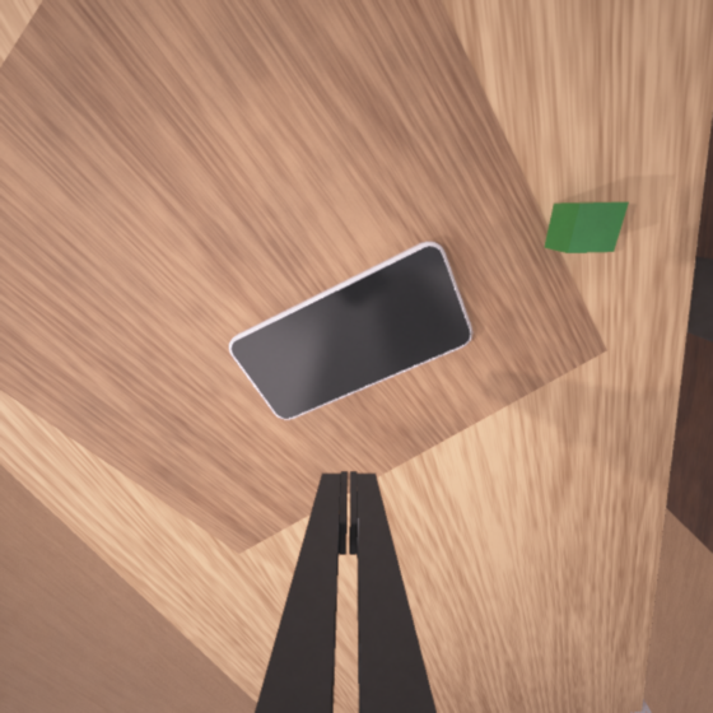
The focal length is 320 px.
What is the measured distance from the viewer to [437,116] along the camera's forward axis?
172 mm

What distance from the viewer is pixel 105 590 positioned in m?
1.682

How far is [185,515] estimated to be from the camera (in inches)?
12.13

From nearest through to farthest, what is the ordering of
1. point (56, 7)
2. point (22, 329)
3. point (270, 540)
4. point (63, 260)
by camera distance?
point (56, 7)
point (63, 260)
point (22, 329)
point (270, 540)

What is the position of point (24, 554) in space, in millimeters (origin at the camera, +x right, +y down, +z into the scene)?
(-1603, 957, 1556)

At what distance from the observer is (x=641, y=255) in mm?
204

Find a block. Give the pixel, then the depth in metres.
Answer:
(586, 227), 0.173 metres

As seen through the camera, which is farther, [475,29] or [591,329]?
[591,329]

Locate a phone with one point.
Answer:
(355, 332)

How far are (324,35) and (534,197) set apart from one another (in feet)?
0.460

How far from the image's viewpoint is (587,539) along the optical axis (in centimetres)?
32.3

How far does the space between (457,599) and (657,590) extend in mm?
2155

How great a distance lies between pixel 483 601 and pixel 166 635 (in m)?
2.382

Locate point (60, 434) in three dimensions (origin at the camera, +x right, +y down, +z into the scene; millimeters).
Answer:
(-246, 65, 267)

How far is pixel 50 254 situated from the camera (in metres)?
0.204

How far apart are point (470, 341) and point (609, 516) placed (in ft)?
0.795

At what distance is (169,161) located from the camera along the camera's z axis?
18.2 centimetres

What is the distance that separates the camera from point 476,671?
44.4 centimetres

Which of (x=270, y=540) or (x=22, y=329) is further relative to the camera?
(x=270, y=540)
